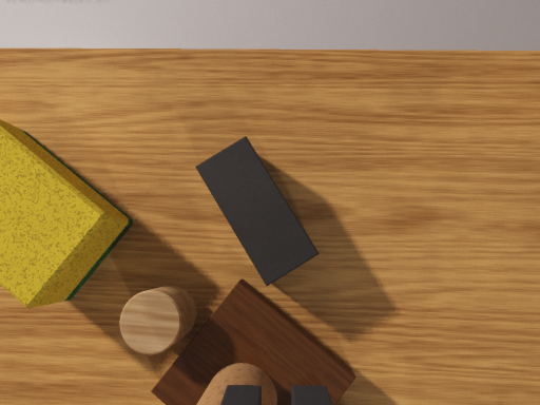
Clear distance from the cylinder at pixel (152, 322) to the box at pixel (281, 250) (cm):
4.1
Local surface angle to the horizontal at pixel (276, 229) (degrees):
0
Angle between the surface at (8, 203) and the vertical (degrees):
90
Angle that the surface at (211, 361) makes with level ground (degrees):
0
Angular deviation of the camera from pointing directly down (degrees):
8
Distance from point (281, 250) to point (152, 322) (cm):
7.0
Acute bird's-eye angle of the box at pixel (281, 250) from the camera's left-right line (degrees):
59
